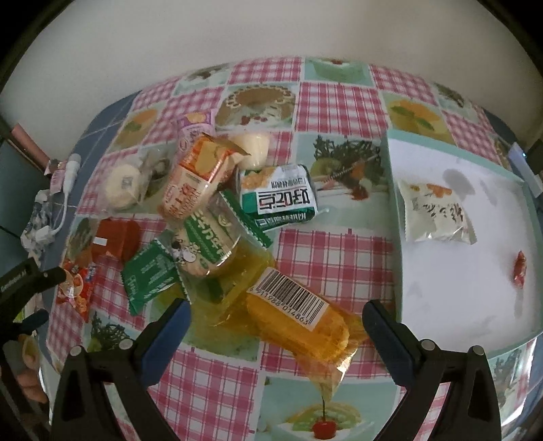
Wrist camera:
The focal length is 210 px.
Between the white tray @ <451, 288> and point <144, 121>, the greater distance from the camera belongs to point <144, 121>.
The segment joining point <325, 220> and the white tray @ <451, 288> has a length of 5 inches.
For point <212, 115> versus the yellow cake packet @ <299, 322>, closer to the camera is the yellow cake packet @ <299, 322>.
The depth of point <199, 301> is 7 inches.
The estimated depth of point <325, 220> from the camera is 7 inches.
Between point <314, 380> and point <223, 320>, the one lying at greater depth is point <223, 320>.
